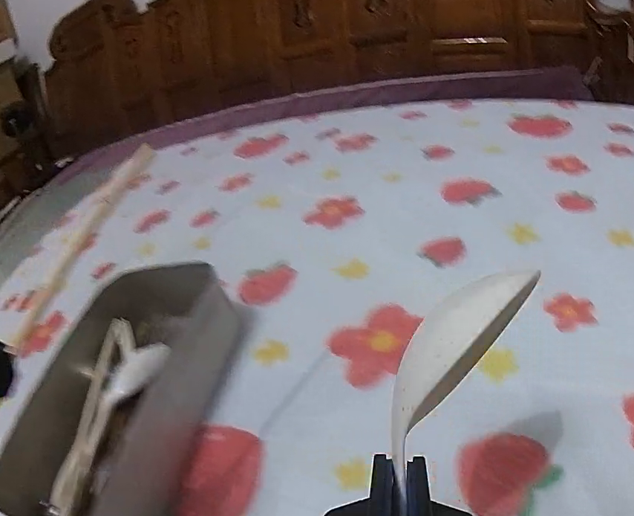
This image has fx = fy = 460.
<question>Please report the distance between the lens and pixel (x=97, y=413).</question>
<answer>Roughly 285 mm</answer>
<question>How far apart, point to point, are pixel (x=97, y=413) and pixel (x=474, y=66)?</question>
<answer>Roughly 1201 mm</answer>
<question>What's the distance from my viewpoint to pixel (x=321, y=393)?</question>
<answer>Roughly 266 mm</answer>
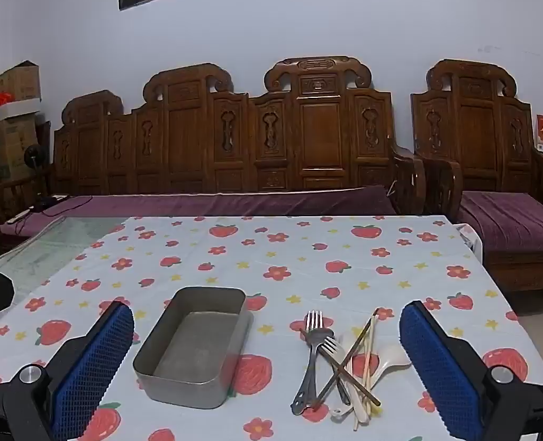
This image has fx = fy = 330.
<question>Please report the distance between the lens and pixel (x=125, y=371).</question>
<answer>Roughly 420 mm</answer>
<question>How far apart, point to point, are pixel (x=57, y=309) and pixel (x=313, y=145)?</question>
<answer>Roughly 1286 mm</answer>
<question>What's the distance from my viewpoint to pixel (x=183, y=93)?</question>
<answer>Roughly 1612 mm</answer>
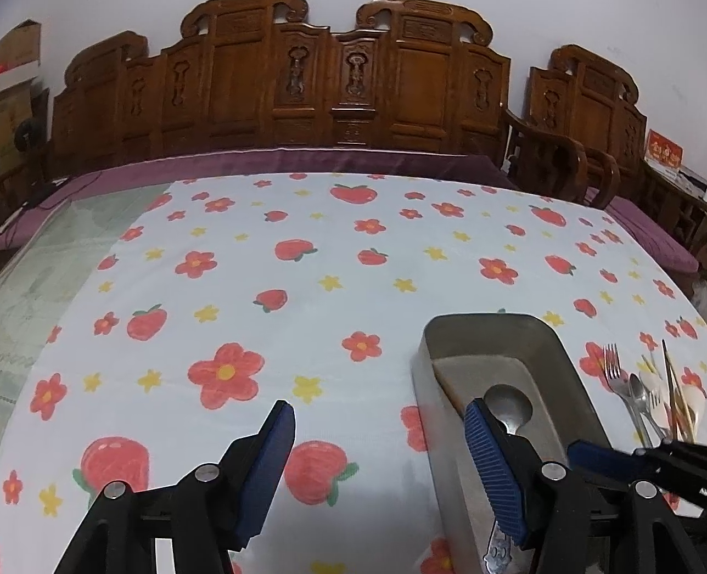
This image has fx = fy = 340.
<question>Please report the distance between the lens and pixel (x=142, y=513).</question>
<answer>Roughly 58 mm</answer>
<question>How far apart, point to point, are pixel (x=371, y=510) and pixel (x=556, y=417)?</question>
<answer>Roughly 174 mm</answer>
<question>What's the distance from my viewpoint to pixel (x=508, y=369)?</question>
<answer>Roughly 284 mm</answer>
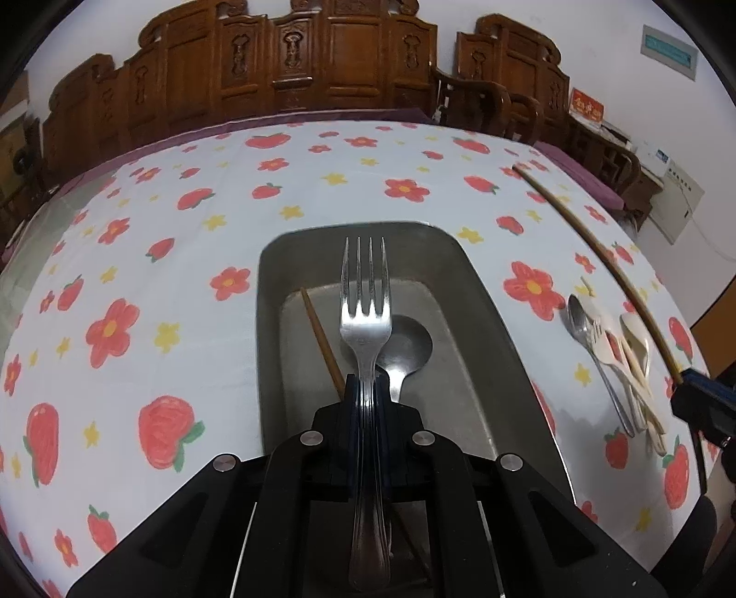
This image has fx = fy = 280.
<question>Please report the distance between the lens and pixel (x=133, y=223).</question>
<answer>Roughly 256 mm</answer>
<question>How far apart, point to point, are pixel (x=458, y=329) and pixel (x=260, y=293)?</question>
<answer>Roughly 126 mm</answer>
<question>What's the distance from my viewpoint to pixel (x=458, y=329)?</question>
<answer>Roughly 183 mm</answer>
